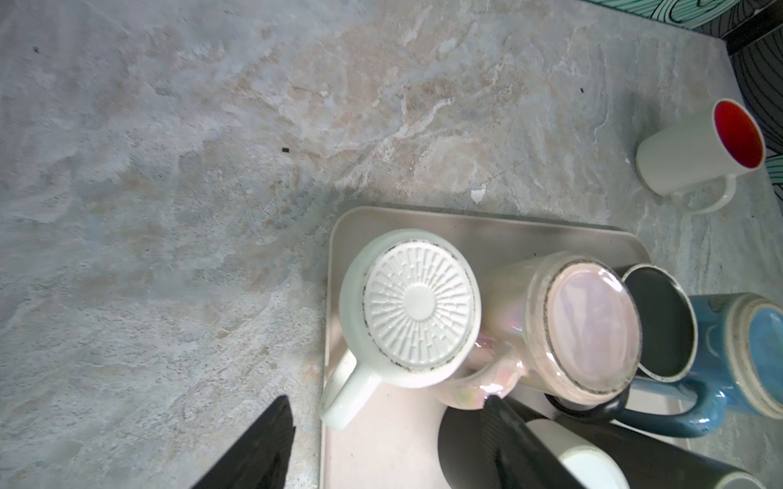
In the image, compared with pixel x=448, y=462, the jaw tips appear higher.
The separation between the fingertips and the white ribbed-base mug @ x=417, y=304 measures 7.7 cm.
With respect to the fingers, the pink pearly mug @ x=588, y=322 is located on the right.
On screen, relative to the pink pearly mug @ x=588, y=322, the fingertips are lower.
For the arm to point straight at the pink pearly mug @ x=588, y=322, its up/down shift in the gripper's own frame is 2.5 cm down.
